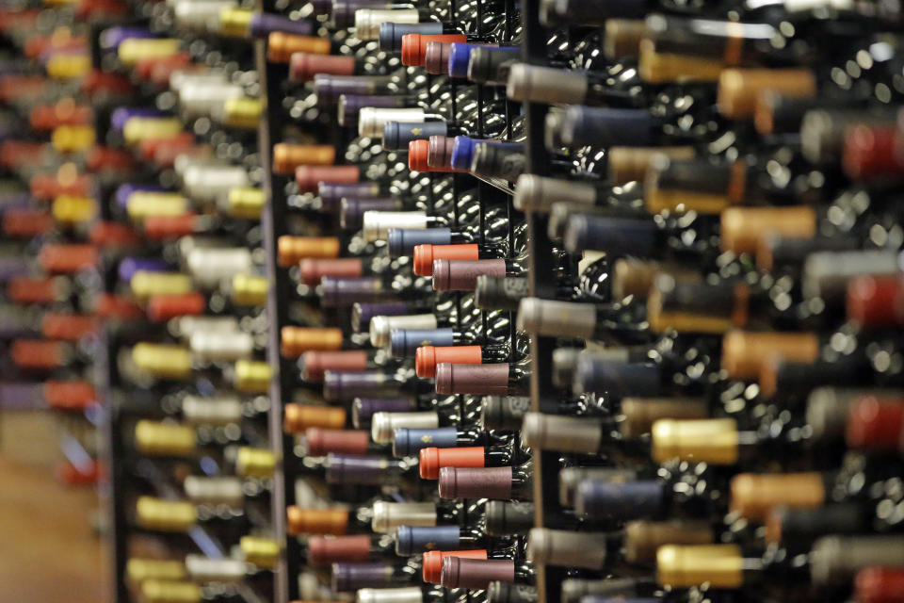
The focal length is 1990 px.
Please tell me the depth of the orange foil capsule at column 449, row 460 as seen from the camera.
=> 1.49 m
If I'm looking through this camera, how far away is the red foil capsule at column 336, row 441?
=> 1.73 m
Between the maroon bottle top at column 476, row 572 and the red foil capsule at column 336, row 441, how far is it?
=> 0.30 m
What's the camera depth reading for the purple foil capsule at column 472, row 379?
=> 1.47 m
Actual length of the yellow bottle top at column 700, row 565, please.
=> 0.05 m
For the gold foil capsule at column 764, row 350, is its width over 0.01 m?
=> yes
